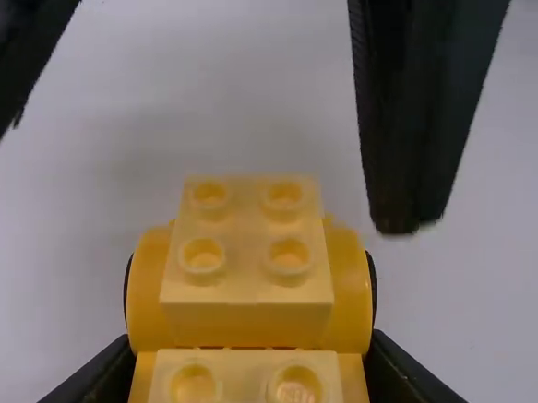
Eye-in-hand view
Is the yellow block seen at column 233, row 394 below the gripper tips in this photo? yes
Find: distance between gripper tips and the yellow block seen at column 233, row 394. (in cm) 3.5
